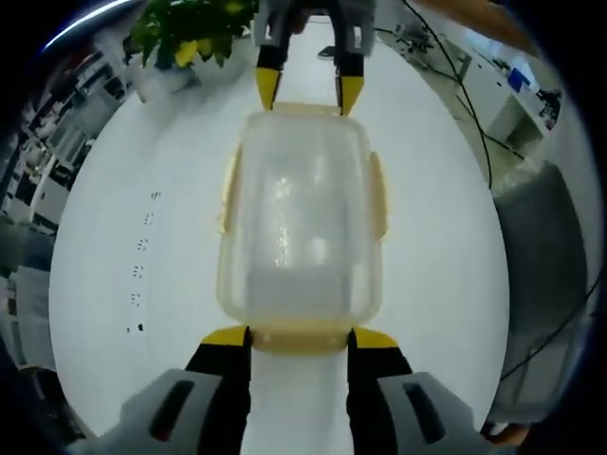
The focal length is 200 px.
- what depth is the surface at x=204, y=209 at
Report lengths in inches.
- 10.0 inches
- Guess how far the white table at x=134, y=171 is from the lens. Report lengths in inches.
- 11.8 inches
